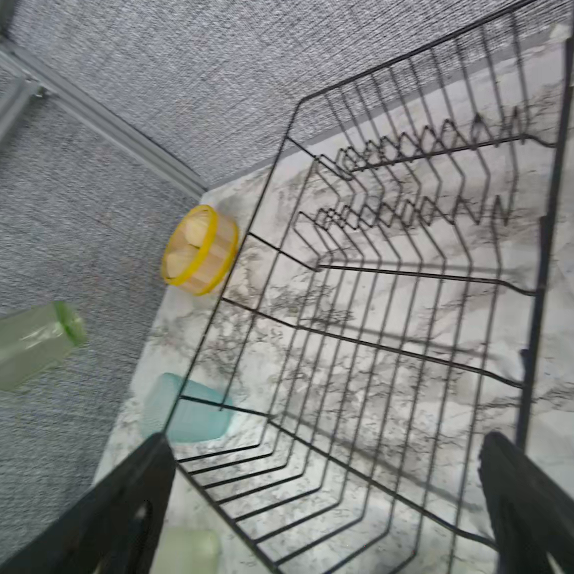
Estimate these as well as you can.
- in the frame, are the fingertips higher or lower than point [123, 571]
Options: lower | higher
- higher
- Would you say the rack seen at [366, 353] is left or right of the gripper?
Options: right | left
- right
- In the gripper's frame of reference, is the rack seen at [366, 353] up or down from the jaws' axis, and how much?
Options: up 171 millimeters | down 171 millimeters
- down 171 millimeters
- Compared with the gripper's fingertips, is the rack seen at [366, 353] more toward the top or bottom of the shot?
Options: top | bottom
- top
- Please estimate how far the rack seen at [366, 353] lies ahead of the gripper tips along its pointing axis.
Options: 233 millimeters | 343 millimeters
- 233 millimeters
